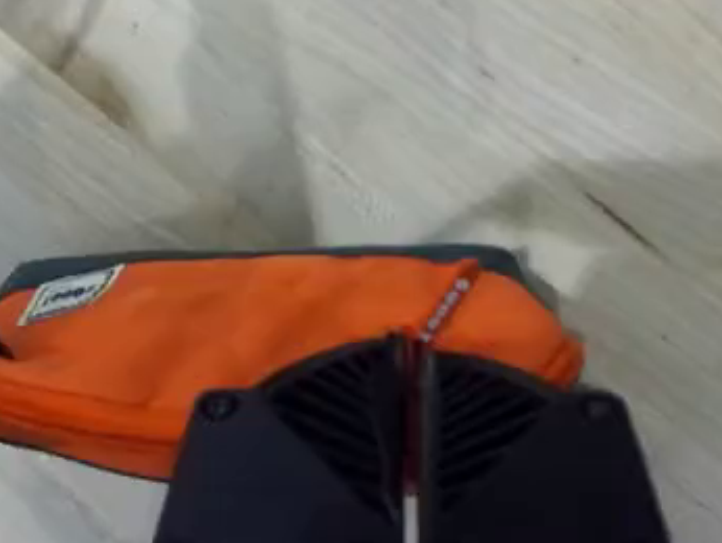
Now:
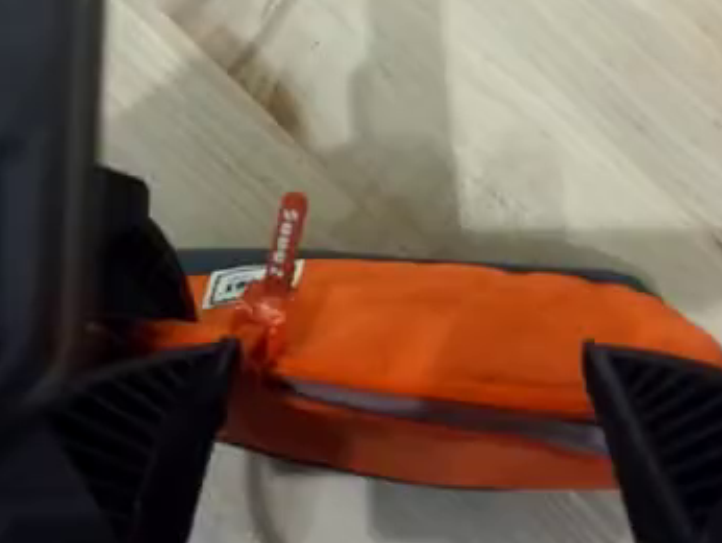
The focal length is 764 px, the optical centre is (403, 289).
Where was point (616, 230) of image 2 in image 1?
[474, 195]
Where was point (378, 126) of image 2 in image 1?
[211, 109]
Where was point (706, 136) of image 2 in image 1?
[564, 75]
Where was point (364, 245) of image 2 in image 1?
[210, 240]
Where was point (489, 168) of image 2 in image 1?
[329, 140]
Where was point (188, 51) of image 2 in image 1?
[15, 54]
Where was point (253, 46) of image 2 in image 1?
[74, 40]
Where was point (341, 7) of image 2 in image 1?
out of view
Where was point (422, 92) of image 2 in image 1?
[250, 66]
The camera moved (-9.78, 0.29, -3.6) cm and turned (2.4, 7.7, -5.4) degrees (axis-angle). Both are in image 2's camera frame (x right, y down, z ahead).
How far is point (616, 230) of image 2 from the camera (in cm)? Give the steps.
Match in image 1: (474, 195)
Lens distortion: small
Corrected for the turn = (474, 195) rotated by (-2.4, -7.7, 5.4) degrees = (378, 230)
Disparity in x = 378 − 616 = -238 px
Pixels from centre = 378 − 403 = -25 px
Depth = (focal length × move right − pixels from centre × move ahead) / disparity = (764 × (-9.78) − (-25) × (-3.6)) / (-238) = (-7471.92 − 90) / (-238) = -7561.92 / (-238) = 31.8 cm
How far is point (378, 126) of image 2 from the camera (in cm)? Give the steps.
Match in image 1: (211, 109)
Lens distortion: small
Corrected for the turn = (211, 109) rotated by (-2.4, -7.7, 5.4) degrees = (117, 113)
Disparity in x = 117 − 378 = -261 px
Pixels from centre = 117 − 403 = -286 px
Depth = (focal length × move right − pixels from centre × move ahead) / disparity = (764 × (-9.78) − (-286) × (-3.6)) / (-261) = (-7471.92 − 1029.6) / (-261) = -8501.52 / (-261) = 32.6 cm
